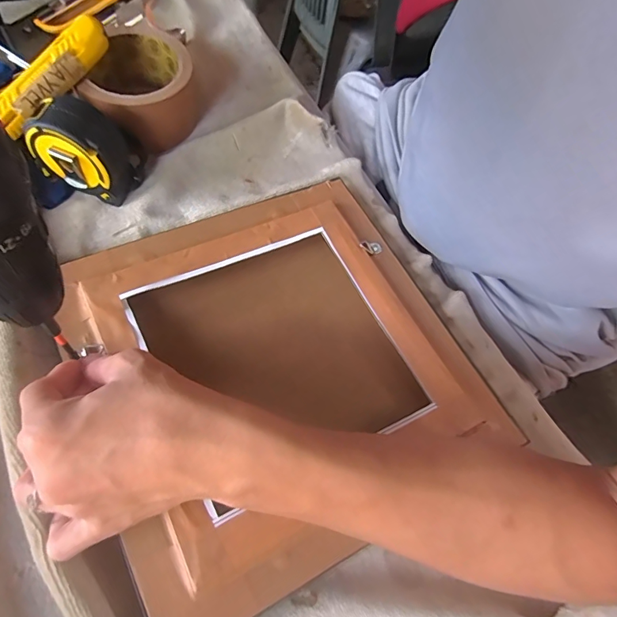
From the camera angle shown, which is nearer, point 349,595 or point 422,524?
point 422,524

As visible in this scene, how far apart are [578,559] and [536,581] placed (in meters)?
0.022

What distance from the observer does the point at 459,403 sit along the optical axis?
0.935ft

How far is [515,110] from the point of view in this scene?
0.696 feet

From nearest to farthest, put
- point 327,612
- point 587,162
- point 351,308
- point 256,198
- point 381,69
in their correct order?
point 587,162
point 327,612
point 351,308
point 256,198
point 381,69

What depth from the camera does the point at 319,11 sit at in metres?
1.115

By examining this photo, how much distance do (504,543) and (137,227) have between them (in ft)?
1.019

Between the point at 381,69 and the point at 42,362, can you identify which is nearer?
the point at 42,362

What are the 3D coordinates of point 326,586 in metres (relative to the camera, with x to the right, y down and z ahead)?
(0.010, 0.155, 0.233)

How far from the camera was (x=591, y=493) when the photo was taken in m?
0.216

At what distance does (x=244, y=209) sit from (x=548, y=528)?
0.280 metres

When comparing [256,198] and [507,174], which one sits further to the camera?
[256,198]

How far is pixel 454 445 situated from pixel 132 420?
0.549 ft

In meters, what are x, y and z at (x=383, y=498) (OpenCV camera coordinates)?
(0.034, 0.088, 0.196)

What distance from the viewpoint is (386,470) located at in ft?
0.663

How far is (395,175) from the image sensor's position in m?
0.405

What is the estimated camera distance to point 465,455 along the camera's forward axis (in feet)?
0.746

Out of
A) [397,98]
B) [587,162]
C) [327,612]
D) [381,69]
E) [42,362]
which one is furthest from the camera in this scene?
[381,69]

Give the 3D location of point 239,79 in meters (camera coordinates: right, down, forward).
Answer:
(-0.069, -0.225, 0.429)

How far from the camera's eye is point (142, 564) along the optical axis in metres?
0.210

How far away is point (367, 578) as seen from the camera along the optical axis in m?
0.239

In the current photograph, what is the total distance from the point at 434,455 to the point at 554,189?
5.60 inches

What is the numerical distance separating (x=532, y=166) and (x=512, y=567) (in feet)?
0.628
